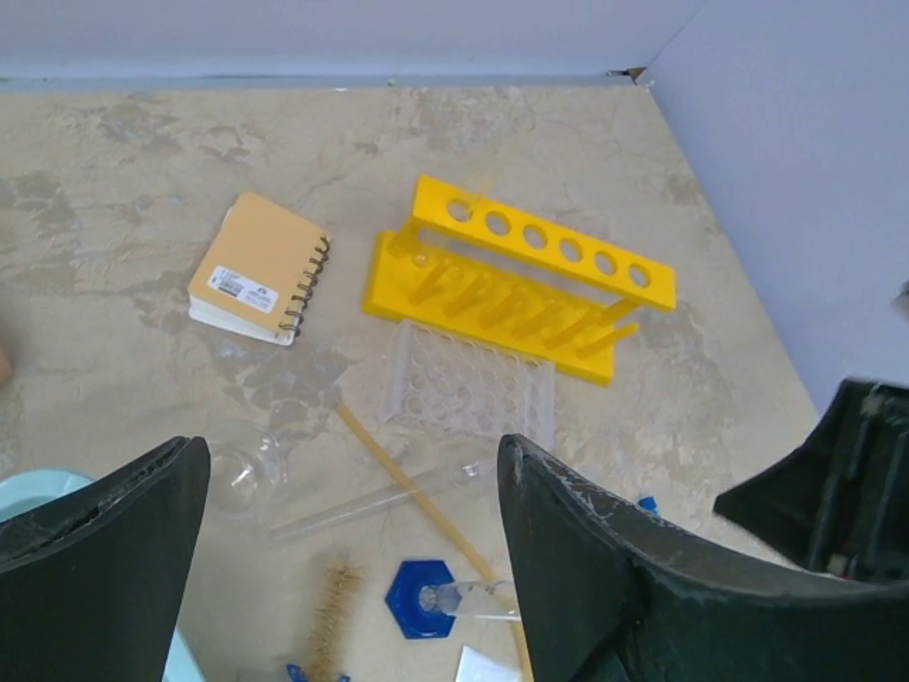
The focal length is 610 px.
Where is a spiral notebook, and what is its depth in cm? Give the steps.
Pixel: (254, 280)
Opposite edges: (207, 250), (313, 288)
Span in the image = √((313 - 207)² + (288 - 250)²) = 113 px
Real span ≈ 8.4 cm
Distance = focal length · real span / span in the image = 610 · 8.4 / 113 = 45.3 cm
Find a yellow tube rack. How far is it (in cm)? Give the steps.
Pixel: (433, 284)
Opposite edges: (378, 239), (626, 315)
Span in the image = √((626 - 378)² + (315 - 239)²) = 259 px
Real span ≈ 22.8 cm
Distance = focal length · real span / span in the image = 610 · 22.8 / 259 = 53.7 cm
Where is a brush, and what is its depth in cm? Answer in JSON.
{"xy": [341, 588], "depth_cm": 41.4}
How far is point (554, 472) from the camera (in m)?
0.112
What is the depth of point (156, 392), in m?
0.422
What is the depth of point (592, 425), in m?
0.532
